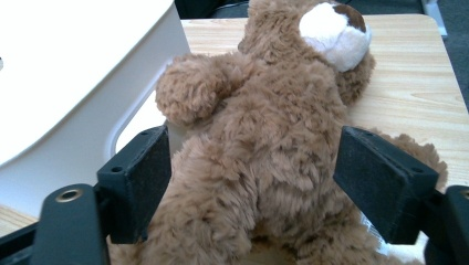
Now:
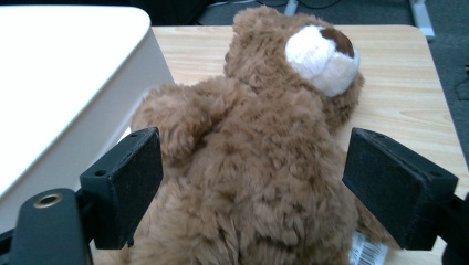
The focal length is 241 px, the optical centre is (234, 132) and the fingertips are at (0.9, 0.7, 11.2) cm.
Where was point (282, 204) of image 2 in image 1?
[298, 153]
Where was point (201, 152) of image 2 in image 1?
[221, 113]
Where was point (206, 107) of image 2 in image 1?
[226, 72]
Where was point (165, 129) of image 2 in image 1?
[190, 85]
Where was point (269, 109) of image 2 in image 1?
[285, 75]
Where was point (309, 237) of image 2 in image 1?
[323, 186]
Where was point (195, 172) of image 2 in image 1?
[216, 129]
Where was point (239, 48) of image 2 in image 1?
[254, 27]
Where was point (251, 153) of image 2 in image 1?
[268, 110]
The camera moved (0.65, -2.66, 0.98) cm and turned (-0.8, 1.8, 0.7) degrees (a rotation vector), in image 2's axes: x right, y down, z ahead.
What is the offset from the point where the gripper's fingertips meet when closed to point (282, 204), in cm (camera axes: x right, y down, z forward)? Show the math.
In image 1: (298, 153)
Lens distortion: small
Without the rotation = (298, 153) rotated by (0.8, -1.8, -0.7) degrees = (290, 149)
Shift in y = 149 - 204 = -55 px
Pixels from centre = 149 - 132 = 17 px
Depth = (focal length × move down - pixels from centre × move ahead) / shift = (241 × (-2.66) - 17 × 0.98) / (-55) = (-641.06 - 16.66) / (-55) = -657.72 / (-55) = 12.0 cm
Right of the camera = (x - centre x) × depth / focal length = (282 - 234) × 12.0 / 241 = 2.4 cm
Down from the camera = (y - centre y) × depth / focal length = (204 - 132) × 12.0 / 241 = 3.6 cm
From the fingertips = (right, down, depth) - fingertips = (2.4, 3.6, 12.0) - (0.9, 0.7, 11.2) = (1.5, 2.9, 0.8) cm
Between the fingers? no
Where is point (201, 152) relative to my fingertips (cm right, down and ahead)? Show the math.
In image 1: (221, 113)
Lens distortion: small
Without the rotation = (221, 113) rotated by (0.8, -1.8, -0.7) degrees = (213, 110)
Shift in y = 110 - 152 = -42 px
Pixels from centre = 110 - 132 = -22 px
Depth = (focal length × move down - pixels from centre × move ahead) / shift = (241 × (-2.66) - (-22) × 0.98) / (-42) = (-641.06 - (-21.56)) / (-42) = -619.5 / (-42) = 14.8 cm
Right of the camera = (x - centre x) × depth / focal length = (201 - 234) × 14.8 / 241 = -2.0 cm
Down from the camera = (y - centre y) × depth / focal length = (152 - 132) × 14.8 / 241 = 1.2 cm
From the fingertips = (right, down, depth) - fingertips = (-2.0, 1.2, 14.8) - (0.9, 0.7, 11.2) = (-2.9, 0.5, 3.6) cm
Between the fingers? no
